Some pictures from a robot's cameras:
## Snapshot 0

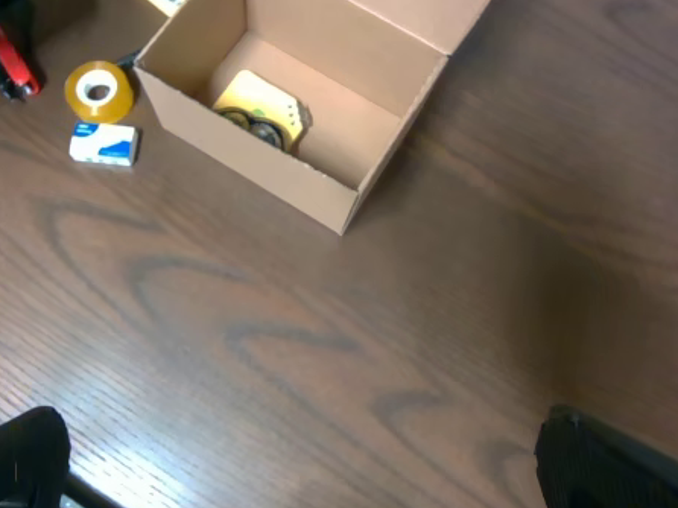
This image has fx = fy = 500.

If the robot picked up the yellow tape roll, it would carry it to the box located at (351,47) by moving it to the right in the frame.
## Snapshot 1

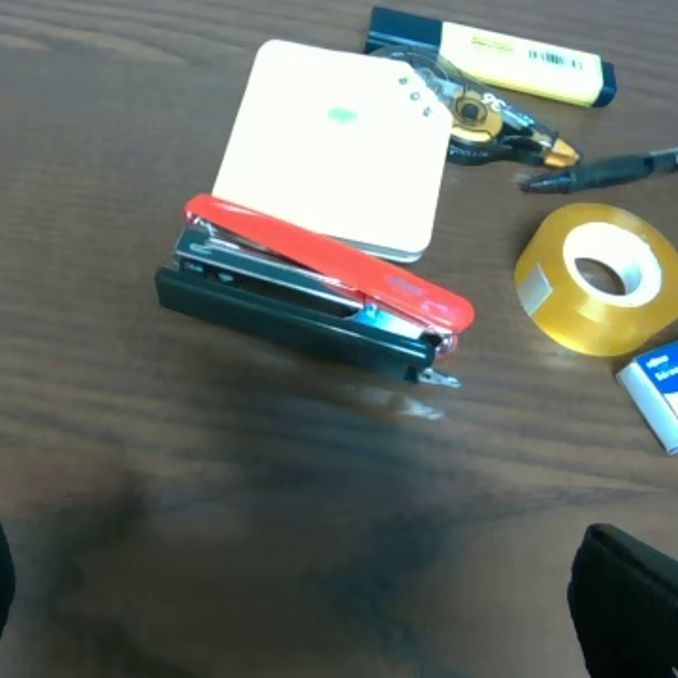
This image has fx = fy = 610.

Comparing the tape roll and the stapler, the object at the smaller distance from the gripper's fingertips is the stapler.
